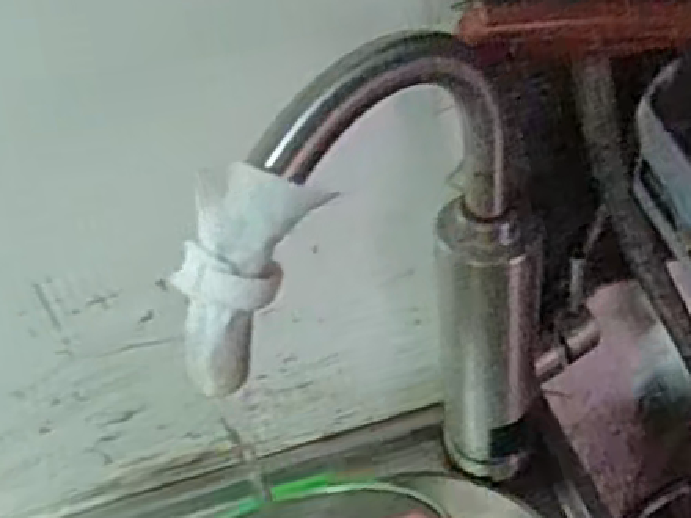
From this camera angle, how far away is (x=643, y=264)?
581 millimetres

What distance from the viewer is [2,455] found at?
1.846 ft

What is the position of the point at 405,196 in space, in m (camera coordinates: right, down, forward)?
(0.033, -0.034, 0.533)

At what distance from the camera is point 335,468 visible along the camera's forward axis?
25.61 inches

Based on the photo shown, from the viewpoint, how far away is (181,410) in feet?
1.926

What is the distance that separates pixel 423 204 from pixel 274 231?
0.213 m

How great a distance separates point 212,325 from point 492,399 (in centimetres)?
26.8

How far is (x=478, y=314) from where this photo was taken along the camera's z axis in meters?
0.520

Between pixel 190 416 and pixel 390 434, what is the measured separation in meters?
0.134

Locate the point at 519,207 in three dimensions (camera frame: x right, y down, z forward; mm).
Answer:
(88, -26, 491)

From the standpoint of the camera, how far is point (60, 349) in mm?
516

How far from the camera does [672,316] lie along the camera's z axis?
0.614 m

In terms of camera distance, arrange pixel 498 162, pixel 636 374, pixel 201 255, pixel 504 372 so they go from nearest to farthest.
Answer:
pixel 201 255
pixel 498 162
pixel 504 372
pixel 636 374

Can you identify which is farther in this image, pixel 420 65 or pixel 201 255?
pixel 420 65

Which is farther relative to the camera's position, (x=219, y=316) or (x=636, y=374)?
(x=636, y=374)

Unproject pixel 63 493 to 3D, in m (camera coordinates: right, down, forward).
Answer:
(-0.176, 0.147, 0.608)

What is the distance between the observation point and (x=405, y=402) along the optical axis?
0.617 meters

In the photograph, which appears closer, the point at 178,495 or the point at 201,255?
the point at 201,255

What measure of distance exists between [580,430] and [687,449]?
3.19 inches

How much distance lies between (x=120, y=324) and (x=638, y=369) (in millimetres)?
385

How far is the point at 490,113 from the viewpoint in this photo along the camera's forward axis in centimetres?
42.3

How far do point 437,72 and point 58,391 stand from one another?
295 mm

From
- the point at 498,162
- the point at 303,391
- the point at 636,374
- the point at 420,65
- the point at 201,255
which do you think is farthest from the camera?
the point at 636,374
